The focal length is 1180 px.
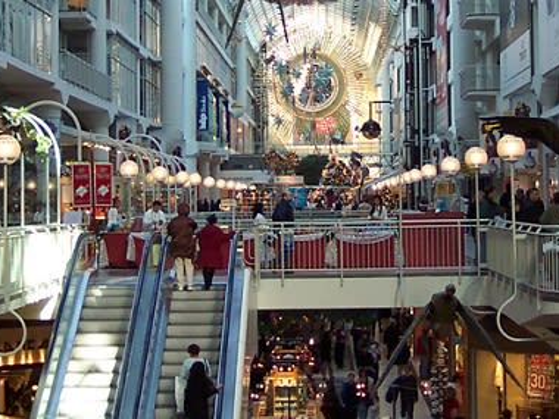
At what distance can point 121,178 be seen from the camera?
35.1m

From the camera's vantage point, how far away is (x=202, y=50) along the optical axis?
72.2 meters

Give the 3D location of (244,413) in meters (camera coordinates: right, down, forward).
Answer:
(-0.46, 2.71, 15.72)

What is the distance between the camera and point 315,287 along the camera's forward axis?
20.0m

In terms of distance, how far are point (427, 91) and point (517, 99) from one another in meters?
26.7

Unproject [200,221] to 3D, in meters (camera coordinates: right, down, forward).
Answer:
(-2.17, 0.32, 32.61)

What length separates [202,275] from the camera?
1891cm

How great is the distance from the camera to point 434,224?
2013cm

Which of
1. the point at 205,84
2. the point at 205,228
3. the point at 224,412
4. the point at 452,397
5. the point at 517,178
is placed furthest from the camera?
the point at 205,84

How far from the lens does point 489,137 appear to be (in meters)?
38.3

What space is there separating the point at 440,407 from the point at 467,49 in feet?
86.8

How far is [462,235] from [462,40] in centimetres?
3098

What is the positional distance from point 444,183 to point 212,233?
2353cm

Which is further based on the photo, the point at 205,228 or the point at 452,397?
the point at 452,397

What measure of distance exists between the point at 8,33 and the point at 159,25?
3027 centimetres

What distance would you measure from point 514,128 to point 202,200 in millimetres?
39578

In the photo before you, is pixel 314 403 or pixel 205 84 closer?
pixel 314 403

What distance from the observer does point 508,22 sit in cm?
4096

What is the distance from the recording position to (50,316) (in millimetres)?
19009

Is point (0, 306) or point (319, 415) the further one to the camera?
point (319, 415)

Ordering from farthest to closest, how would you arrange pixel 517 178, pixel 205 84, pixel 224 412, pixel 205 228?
pixel 205 84 → pixel 517 178 → pixel 205 228 → pixel 224 412

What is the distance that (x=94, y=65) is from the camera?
40.7m

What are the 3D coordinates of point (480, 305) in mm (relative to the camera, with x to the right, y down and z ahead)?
(3376, 1608, 19943)
